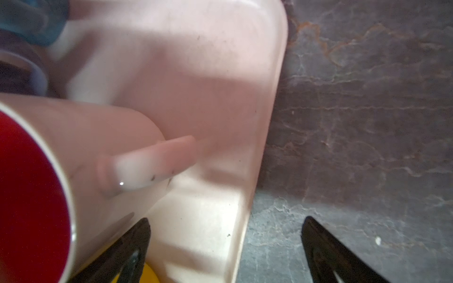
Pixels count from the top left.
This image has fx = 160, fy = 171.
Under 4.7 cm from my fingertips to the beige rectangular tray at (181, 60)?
no

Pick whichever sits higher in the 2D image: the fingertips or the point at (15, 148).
the point at (15, 148)

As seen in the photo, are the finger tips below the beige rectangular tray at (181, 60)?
yes

